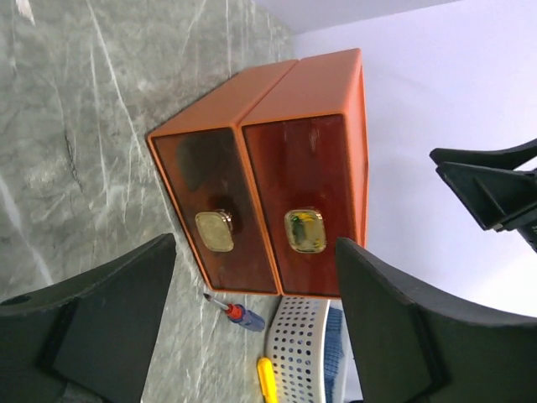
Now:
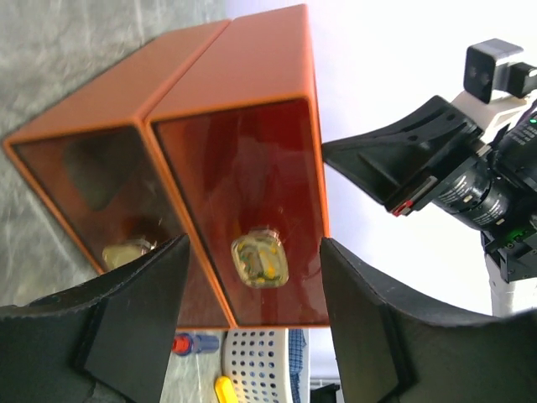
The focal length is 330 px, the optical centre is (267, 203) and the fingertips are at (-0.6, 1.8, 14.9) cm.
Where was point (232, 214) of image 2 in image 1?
[287, 195]
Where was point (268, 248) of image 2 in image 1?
[311, 219]
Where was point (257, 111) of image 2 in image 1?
[309, 121]
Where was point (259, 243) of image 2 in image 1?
[305, 216]
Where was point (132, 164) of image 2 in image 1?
[221, 157]
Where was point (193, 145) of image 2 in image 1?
[265, 144]
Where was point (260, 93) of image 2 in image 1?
[313, 111]
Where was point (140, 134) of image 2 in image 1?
[233, 134]
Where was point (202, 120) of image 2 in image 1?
[272, 127]
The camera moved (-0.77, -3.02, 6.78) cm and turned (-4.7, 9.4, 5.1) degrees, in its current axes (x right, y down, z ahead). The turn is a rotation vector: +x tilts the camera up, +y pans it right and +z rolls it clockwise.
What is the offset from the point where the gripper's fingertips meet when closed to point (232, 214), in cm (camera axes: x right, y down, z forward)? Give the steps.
Match in image 1: (287, 195)
Lens distortion: small
Corrected for the turn = (287, 195) rotated by (4.7, -9.4, -5.1) degrees = (231, 168)
Shift in y = 168 - 214 = -46 px
Pixels from centre = 168 - 203 = -35 px
Depth = (focal length * move down - pixels from centre * move ahead) / shift = (330 * (-3.02) - (-35) * 6.78) / (-46) = (-996.6 - (-237.3)) / (-46) = -759.3 / (-46) = 16.5 cm
Right of the camera = (x - centre x) * depth / focal length = (232 - 267) * 16.5 / 330 = -1.8 cm
Down from the camera = (y - centre y) * depth / focal length = (214 - 203) * 16.5 / 330 = 0.6 cm
From the fingertips = (right, down, depth) - fingertips = (-1.8, 0.6, 16.5) - (-0.6, 1.8, 14.9) = (-1.2, -1.2, 1.6) cm
Between the fingers? no
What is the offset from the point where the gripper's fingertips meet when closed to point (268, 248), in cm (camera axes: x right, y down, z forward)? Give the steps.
Match in image 1: (311, 219)
Lens distortion: small
Corrected for the turn = (311, 219) rotated by (4.7, -9.4, -5.1) degrees = (257, 190)
Shift in y = 190 - 248 = -58 px
Pixels from centre = 190 - 203 = -13 px
Depth = (focal length * move down - pixels from centre * move ahead) / shift = (330 * (-3.02) - (-13) * 6.78) / (-58) = (-996.6 - (-88.14)) / (-58) = -908.46 / (-58) = 15.7 cm
Right of the camera = (x - centre x) * depth / focal length = (268 - 267) * 15.7 / 330 = 0.0 cm
Down from the camera = (y - centre y) * depth / focal length = (248 - 203) * 15.7 / 330 = 2.1 cm
From the fingertips = (right, down, depth) - fingertips = (0.0, 2.1, 15.7) - (-0.6, 1.8, 14.9) = (0.6, 0.3, 0.8) cm
Between the fingers? yes
